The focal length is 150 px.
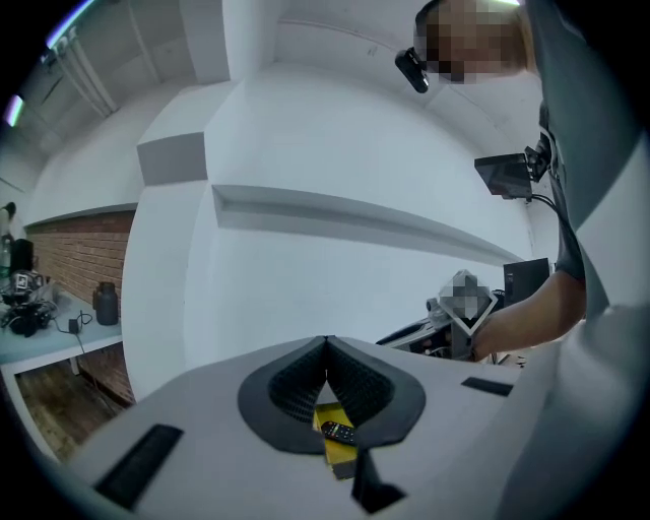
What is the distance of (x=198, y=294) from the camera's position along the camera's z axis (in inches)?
20.93

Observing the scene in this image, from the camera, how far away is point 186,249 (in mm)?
469

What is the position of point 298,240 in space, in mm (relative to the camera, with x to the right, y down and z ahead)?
(-138, -99, 758)

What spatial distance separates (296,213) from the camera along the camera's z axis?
771 millimetres

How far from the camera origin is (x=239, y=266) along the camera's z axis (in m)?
0.68

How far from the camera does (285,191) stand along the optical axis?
63.1cm

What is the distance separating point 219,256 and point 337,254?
23.38 inches

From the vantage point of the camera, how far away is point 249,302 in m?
0.67

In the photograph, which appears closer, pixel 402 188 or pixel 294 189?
pixel 294 189

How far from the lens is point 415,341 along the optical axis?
17.6 centimetres

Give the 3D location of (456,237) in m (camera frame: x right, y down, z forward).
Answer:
(1.035, -0.181, 0.992)

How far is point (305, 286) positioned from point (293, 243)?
0.23 metres

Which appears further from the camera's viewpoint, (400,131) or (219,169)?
(400,131)

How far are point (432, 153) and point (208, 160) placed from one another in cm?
147.2

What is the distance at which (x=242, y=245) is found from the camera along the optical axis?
0.69 m

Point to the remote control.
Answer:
[339, 434]

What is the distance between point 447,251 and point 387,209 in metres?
0.69
